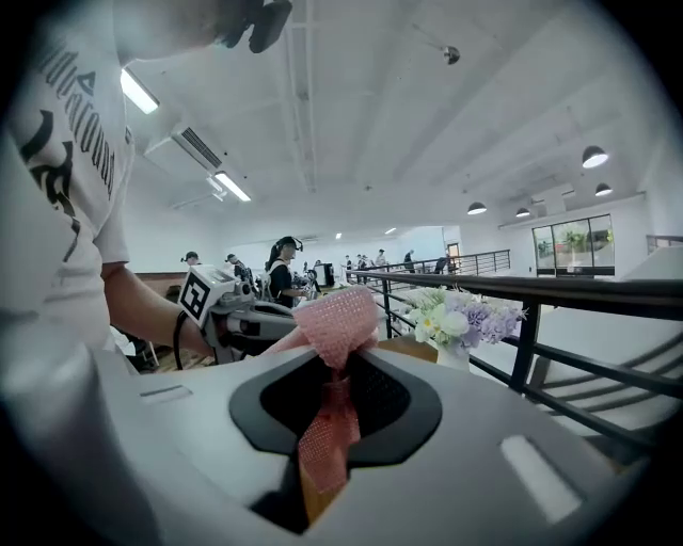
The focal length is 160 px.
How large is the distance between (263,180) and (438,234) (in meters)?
6.15

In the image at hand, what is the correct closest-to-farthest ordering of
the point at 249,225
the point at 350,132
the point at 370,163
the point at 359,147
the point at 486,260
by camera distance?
1. the point at 350,132
2. the point at 359,147
3. the point at 370,163
4. the point at 249,225
5. the point at 486,260

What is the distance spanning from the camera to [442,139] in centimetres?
263.4

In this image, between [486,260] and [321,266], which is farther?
[486,260]

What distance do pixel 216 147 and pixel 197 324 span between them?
11.693 feet

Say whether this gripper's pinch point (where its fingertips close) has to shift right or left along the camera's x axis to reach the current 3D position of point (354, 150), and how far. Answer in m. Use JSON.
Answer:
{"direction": "right", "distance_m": 0.306}

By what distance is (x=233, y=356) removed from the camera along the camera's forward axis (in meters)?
0.19

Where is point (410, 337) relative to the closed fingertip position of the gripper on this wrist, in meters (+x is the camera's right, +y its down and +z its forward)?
(0.390, 0.339, 0.708)

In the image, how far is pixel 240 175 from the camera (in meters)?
3.06

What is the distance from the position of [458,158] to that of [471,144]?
1.905 ft

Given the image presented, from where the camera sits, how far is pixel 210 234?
3871 mm

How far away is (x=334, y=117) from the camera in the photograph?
2153mm

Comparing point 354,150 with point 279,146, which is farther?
point 354,150

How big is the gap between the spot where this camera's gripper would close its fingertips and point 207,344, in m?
0.21

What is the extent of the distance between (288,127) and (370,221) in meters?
3.27

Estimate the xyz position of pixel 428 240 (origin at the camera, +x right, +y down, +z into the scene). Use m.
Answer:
(3.333, -1.016, 5.701)

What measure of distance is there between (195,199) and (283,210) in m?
2.30

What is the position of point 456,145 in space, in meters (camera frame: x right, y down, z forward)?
(2.661, -2.817, 2.733)

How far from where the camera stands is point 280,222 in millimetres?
4450

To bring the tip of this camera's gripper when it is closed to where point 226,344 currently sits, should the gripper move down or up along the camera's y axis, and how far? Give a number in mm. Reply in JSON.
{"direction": "down", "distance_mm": 57}

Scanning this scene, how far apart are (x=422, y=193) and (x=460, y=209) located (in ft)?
5.51

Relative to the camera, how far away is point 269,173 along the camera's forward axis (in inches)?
129.98

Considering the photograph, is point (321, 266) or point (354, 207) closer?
point (321, 266)

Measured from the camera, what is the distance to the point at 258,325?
0.569ft

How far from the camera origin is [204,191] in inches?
110.85

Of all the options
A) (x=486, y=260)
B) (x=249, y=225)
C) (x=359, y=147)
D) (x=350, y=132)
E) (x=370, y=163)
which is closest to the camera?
(x=350, y=132)

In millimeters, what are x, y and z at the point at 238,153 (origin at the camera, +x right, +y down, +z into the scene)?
(-1966, -2186, 2402)
